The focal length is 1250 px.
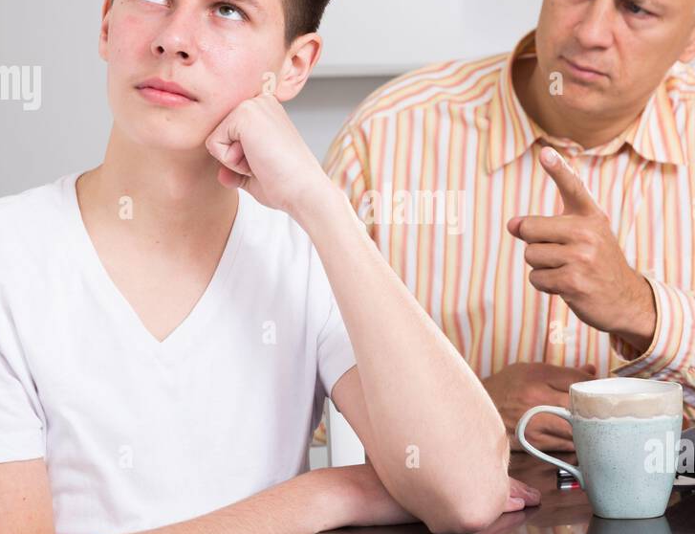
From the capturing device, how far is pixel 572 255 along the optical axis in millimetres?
1400

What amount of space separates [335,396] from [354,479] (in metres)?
0.16

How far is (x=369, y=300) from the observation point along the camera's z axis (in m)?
1.17

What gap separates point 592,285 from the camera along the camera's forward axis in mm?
1407

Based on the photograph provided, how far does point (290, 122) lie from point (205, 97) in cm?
9

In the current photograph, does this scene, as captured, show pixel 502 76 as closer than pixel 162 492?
No

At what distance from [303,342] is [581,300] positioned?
0.33 meters

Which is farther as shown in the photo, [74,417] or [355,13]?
[355,13]

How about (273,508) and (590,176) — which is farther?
(590,176)

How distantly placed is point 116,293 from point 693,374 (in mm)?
712

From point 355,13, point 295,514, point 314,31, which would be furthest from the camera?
point 355,13

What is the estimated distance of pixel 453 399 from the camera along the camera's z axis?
45.7 inches

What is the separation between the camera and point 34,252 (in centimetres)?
121

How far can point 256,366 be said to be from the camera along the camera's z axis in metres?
1.28

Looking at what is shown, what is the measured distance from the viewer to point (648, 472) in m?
1.07

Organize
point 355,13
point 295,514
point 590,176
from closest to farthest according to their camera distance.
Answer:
1. point 295,514
2. point 590,176
3. point 355,13

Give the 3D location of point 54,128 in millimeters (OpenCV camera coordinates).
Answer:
(-639, -302, 2767)

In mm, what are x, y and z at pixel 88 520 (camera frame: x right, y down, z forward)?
(-243, 238, 1195)

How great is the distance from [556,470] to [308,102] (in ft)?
6.20

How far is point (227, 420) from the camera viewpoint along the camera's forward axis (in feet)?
4.08

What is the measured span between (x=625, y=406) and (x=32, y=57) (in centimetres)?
199

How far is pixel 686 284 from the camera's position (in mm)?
1823

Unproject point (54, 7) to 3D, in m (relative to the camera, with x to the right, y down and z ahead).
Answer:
(-0.63, -0.56, 2.73)
